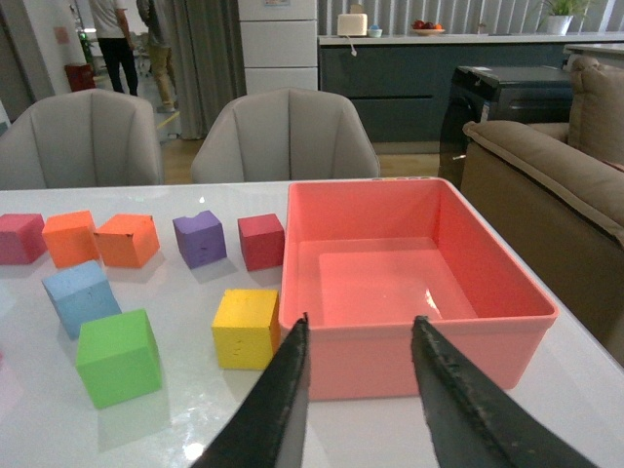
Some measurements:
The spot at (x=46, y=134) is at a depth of 101.0 cm.
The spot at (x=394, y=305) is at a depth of 49.9 cm.
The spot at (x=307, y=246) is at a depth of 62.5 cm.
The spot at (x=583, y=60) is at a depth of 147.1 cm.
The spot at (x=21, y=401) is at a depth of 38.9 cm.
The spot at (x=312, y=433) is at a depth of 35.3 cm.
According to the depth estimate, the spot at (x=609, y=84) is 140.6 cm from the camera.
